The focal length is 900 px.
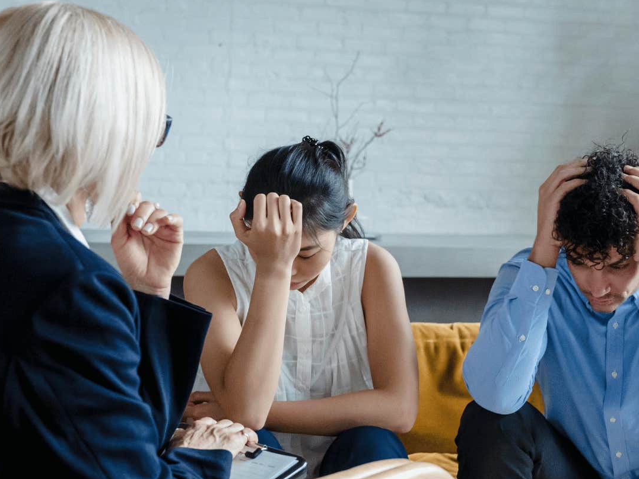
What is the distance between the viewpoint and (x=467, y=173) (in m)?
5.33

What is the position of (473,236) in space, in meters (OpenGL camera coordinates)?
(0.88, 0.02, -5.14)

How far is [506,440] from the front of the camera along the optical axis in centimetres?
164

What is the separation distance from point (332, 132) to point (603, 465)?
3.60 metres

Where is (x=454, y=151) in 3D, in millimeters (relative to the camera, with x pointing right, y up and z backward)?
(793, 518, -5297)

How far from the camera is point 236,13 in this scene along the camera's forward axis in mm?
4906

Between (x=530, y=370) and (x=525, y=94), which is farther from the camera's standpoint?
(x=525, y=94)

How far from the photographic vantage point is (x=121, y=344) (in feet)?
2.81

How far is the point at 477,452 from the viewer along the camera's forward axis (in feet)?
5.40

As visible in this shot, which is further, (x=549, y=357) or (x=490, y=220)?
(x=490, y=220)

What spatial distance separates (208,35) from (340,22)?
752mm

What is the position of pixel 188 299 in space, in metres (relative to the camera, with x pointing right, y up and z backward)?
(-0.28, -0.13, -1.90)

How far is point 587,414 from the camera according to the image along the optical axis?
173cm

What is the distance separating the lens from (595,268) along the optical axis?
5.33 ft

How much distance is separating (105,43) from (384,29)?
4.36 m

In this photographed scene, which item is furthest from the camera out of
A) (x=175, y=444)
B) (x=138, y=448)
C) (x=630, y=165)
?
(x=630, y=165)

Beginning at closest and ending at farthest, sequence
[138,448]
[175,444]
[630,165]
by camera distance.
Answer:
[138,448] < [175,444] < [630,165]

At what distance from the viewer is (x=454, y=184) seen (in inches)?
209

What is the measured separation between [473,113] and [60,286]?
469 cm

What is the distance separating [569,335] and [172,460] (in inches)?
39.6

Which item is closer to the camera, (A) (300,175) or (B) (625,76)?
(A) (300,175)

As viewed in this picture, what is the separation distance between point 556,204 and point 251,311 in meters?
0.59

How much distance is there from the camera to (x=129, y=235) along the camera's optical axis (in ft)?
4.10
